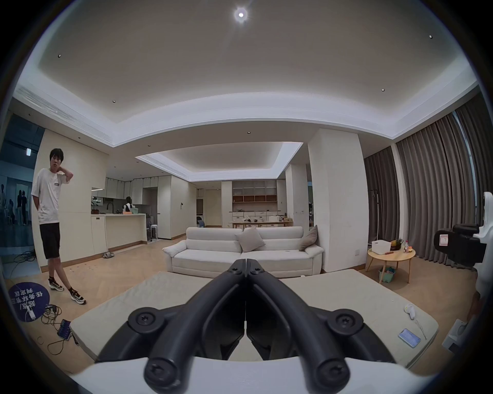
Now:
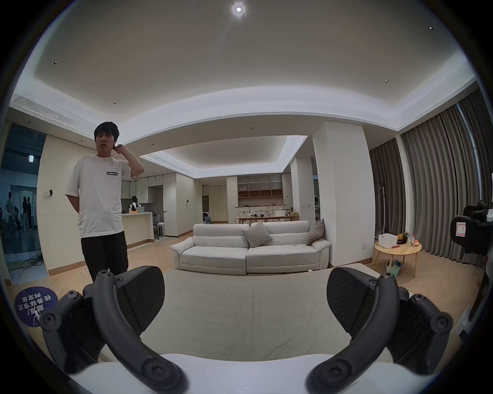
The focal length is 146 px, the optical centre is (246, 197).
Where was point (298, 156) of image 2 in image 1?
[293, 163]
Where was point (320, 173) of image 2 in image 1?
[314, 179]
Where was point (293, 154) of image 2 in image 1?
[288, 160]
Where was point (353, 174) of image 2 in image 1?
[347, 181]
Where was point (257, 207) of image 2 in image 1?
[251, 212]
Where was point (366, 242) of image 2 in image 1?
[359, 248]
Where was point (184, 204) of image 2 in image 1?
[178, 206]
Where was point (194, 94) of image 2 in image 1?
[193, 97]
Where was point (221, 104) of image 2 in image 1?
[219, 108]
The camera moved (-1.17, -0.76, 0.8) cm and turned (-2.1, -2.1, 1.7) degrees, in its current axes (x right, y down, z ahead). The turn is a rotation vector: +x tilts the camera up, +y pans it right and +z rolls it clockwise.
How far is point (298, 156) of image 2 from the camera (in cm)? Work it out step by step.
Match in image 1: (293, 163)
Lens distortion: small
Without the rotation = (293, 163) rotated by (2.1, 2.1, -1.7) degrees = (298, 155)
Shift in y = 155 − 156 = -1 px, too small to triangulate
Depth by eye ≈ 388.1 cm
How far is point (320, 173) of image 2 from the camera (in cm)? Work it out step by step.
Match in image 1: (314, 179)
Lens distortion: too large to triangulate
Depth by eye ≈ 233.2 cm
